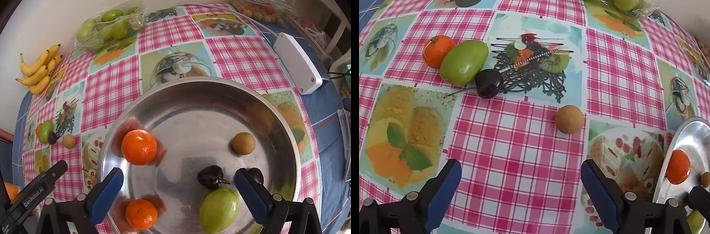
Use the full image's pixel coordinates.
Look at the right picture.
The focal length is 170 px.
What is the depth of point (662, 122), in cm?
16.3
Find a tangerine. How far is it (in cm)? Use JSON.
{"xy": [437, 51], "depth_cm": 14.6}
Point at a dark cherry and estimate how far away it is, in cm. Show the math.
Pixel: (489, 83)
Edge pixels: (486, 68), (491, 98)
Apparent span = sqrt((491 - 486)**2 + (98 - 68)**2) = 30 px
True span ~ 2.7 cm
Depth = focal length * true span / apparent span = 170 * 2.7 / 30 = 15.3 cm
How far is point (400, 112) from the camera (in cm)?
15.4
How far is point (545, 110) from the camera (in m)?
0.161
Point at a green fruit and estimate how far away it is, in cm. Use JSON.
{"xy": [464, 61], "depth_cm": 14.1}
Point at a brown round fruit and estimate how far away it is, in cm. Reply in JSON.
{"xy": [569, 118], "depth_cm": 13.8}
